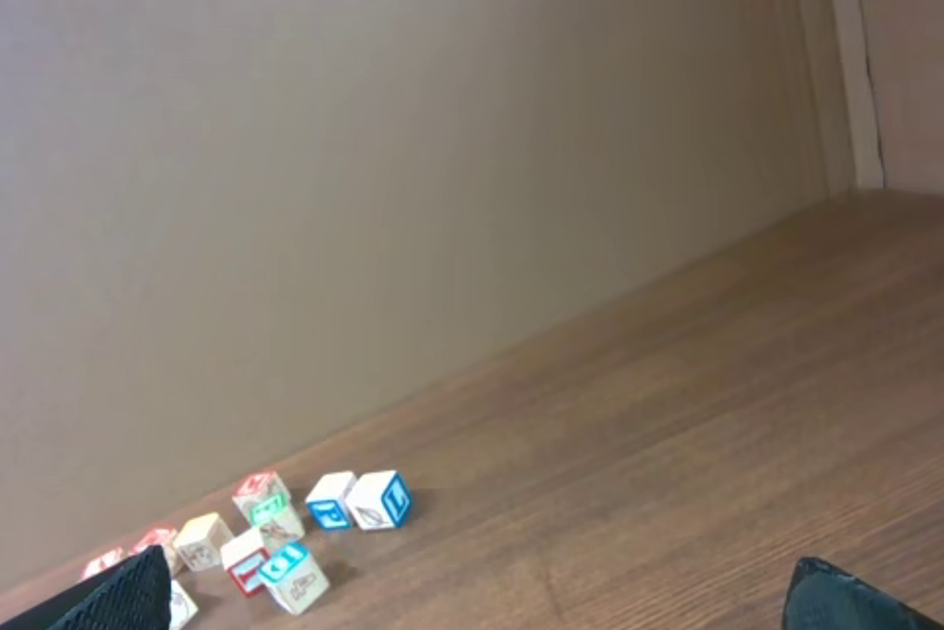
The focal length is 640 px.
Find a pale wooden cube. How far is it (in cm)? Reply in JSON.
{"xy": [205, 532], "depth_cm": 50.1}
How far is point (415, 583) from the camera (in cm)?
39.8
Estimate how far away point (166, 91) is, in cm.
51.8
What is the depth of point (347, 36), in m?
0.534
